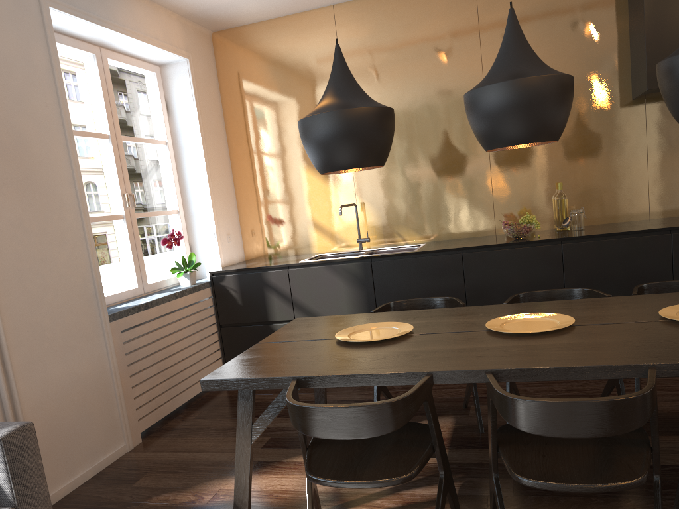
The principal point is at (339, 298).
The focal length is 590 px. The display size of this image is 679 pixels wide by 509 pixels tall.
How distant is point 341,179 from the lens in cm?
478

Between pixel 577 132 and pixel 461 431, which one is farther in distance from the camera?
pixel 577 132

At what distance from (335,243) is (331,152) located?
2.54 m

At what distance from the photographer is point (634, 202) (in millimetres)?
4221

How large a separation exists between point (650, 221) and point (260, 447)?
306 centimetres

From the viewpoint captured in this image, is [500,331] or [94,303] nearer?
[500,331]

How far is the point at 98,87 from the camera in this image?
1384cm

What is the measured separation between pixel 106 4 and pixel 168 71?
941mm

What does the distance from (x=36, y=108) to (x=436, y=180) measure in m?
2.80

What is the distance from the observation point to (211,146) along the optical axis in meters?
4.71

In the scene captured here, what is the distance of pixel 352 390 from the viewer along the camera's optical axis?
159 inches

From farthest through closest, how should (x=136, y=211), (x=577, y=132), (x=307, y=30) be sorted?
(x=136, y=211) > (x=307, y=30) > (x=577, y=132)

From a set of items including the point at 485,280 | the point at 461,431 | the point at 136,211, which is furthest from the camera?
the point at 136,211

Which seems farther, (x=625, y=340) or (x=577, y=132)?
(x=577, y=132)

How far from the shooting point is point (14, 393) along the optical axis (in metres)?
2.68

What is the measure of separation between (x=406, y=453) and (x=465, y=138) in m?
3.07

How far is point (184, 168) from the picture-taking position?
182 inches

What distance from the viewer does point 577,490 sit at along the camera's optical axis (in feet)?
5.61

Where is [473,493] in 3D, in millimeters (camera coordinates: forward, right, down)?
(2494, 568, 829)

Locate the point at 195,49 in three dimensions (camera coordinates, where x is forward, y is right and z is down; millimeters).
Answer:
(4583, -1122, -1949)

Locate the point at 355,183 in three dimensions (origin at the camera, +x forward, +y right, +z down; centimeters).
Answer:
(476, 13, -94)

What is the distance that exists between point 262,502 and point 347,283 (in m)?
1.90

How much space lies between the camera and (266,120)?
4.85 m
